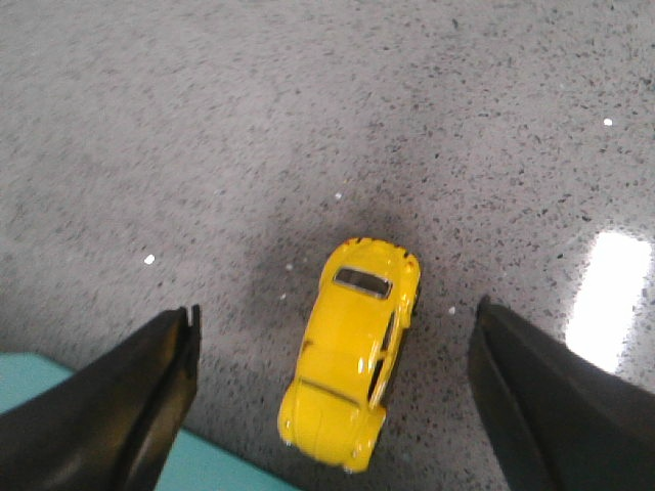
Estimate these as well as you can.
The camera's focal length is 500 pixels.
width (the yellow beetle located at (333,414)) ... 43 mm
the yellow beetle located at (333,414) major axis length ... 103 mm
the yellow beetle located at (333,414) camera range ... 219 mm
